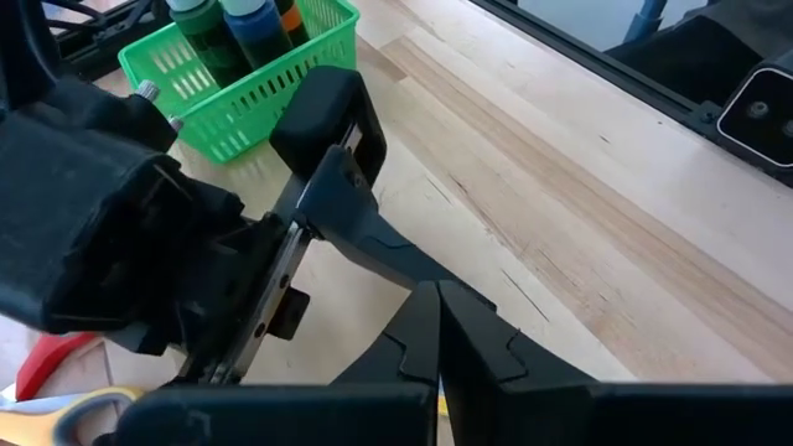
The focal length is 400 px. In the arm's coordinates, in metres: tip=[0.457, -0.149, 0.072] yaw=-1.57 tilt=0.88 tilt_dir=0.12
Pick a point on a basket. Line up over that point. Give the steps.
Basket: at (229, 117)
Where the gripper would land: (450, 360)
Error right in the picture ≈ -0.131 m
Error up in the picture ≈ 0.152 m
Picture right, in the arm's axes = (cos(yaw), sin(yaw)) = (cos(-1.57), sin(-1.57)) = (0.001, -1.000)
Picture up, in the arm's axes = (-sin(yaw), cos(yaw)) = (1.000, 0.001)
Move = error right × picture right + error up × picture up = -0.131 × (0.001, -1.000) + 0.152 × (1.000, 0.001) = (0.152, 0.131) m
Target = tip + move = (0.457, -0.149) + (0.152, 0.131) = (0.609, -0.018) m
Length of the move = √(0.152² + 0.131²) = 0.201 m
Lined up before the move (within 0.02 m)? 0.201 ≥ 0.02, so no
